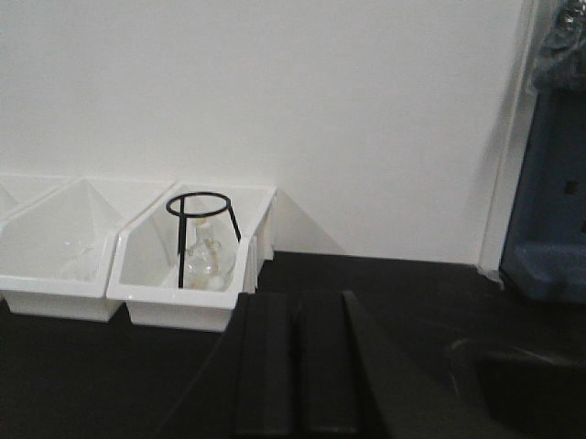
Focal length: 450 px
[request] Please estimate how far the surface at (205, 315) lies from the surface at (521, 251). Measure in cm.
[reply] 42.8
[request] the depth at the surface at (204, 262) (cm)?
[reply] 58.9
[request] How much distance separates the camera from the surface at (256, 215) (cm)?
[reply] 58.4
